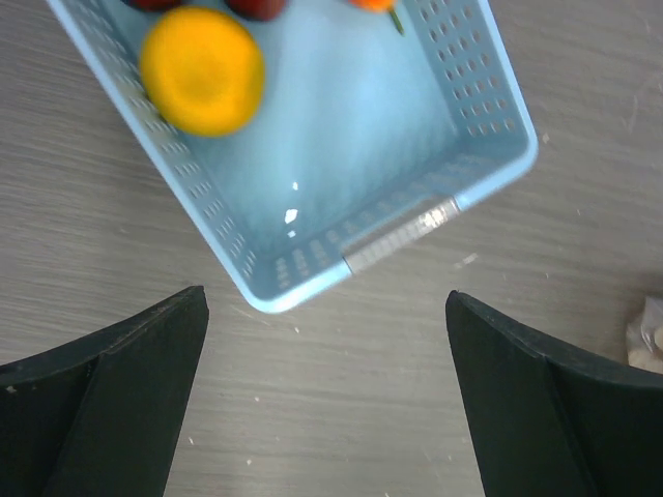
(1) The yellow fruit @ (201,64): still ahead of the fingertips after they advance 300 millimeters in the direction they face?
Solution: No.
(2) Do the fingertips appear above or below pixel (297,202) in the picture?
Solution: Below.
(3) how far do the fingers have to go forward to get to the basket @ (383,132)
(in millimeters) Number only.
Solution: 194
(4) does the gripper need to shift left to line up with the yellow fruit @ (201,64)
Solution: Yes.
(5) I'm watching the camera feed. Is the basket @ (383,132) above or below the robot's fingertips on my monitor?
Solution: Above.
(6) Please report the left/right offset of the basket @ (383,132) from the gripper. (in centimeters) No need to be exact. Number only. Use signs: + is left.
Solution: -4
